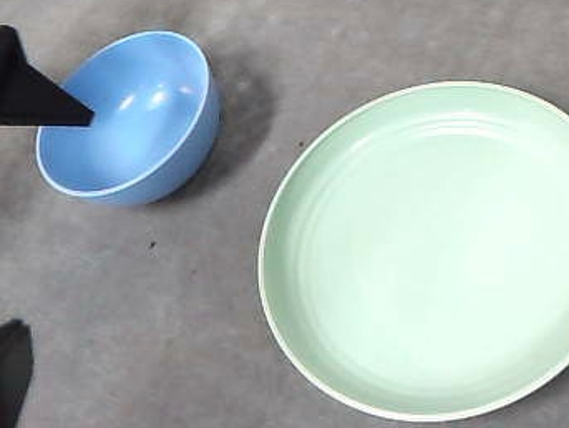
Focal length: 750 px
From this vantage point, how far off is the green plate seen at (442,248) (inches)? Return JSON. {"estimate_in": 16.4}
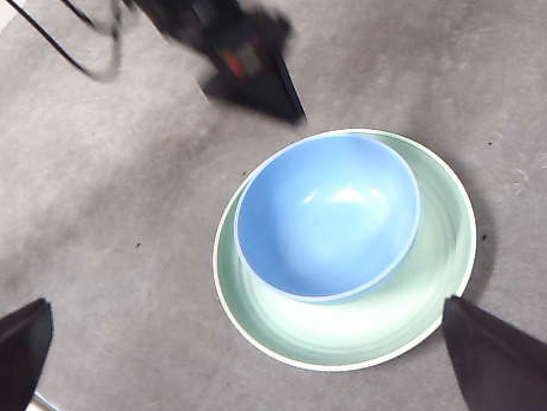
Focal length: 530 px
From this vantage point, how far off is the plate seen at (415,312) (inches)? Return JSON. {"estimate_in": 14.8}
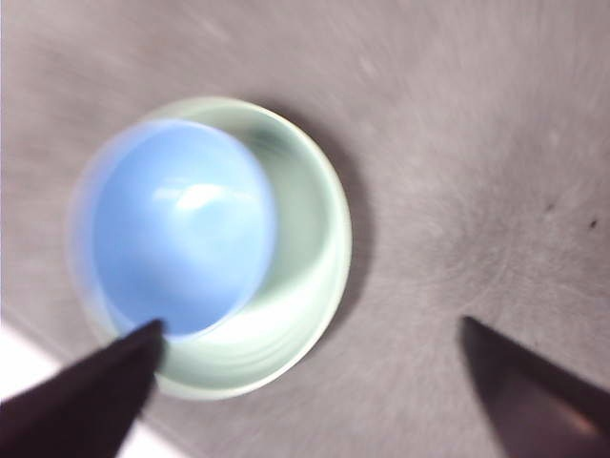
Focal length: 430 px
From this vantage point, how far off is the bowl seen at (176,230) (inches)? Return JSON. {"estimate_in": 12.2}
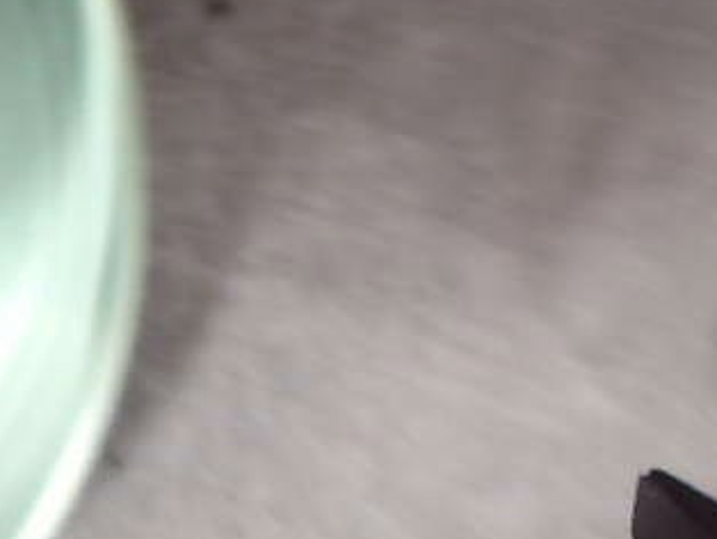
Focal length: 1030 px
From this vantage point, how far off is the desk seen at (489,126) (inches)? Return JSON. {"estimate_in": 5.9}
